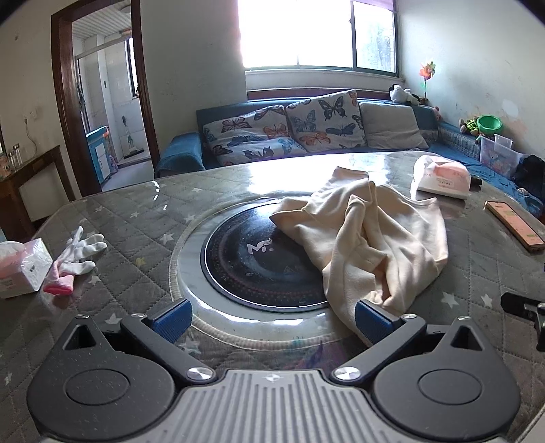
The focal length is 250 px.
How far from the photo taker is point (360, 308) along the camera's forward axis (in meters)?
0.124

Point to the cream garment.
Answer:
[371,238]

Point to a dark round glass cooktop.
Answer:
(258, 269)

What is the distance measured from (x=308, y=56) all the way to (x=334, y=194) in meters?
2.806

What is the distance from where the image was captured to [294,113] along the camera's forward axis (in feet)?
5.716

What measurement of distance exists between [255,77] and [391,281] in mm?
2643

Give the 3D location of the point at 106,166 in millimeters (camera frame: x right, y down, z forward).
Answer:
(-2225, -967, 2742)

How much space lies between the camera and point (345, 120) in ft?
5.921

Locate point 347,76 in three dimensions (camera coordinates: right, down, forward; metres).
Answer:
(0.848, -1.860, 2.365)

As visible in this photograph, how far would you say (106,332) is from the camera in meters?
0.077

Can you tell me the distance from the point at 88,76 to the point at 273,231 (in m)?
4.426

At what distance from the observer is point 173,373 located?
0.061 m

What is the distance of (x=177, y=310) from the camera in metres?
0.115

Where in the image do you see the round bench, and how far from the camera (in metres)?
[112,218], 0.429 metres

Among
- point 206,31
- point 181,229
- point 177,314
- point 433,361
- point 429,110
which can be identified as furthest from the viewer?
point 429,110

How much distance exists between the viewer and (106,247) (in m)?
0.348

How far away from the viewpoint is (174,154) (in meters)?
1.182

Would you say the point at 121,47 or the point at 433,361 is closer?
the point at 433,361

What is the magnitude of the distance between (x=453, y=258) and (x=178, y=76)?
80.75 inches

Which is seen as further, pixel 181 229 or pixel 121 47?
pixel 121 47
